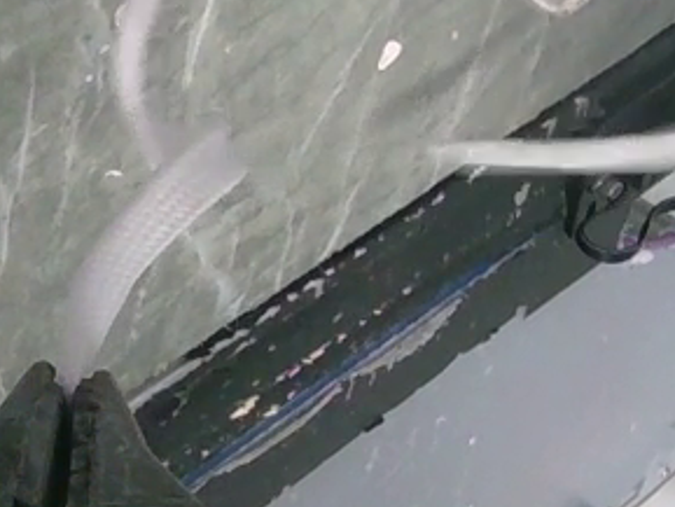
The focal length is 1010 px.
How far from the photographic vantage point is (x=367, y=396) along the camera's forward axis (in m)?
0.441

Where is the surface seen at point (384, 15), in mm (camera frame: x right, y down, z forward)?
(13, -72, 314)

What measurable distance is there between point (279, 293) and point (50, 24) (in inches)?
6.14

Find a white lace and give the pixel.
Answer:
(138, 220)

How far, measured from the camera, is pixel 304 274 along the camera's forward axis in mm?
367

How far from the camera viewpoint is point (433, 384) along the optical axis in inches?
19.06

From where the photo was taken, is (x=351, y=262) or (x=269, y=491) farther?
(x=269, y=491)

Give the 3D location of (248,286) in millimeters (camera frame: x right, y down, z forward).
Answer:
(-31, 11, 344)

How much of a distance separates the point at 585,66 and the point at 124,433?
34.3 centimetres

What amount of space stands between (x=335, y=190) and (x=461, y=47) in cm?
6.3

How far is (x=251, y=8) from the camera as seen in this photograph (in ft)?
0.895

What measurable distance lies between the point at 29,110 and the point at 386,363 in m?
0.232

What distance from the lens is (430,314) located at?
0.440 meters

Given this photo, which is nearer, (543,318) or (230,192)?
(230,192)

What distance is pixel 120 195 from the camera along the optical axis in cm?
27.6

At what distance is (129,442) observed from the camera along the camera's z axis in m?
0.108

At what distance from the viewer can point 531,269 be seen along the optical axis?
48.4 centimetres

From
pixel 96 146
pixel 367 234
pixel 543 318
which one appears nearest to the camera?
pixel 96 146
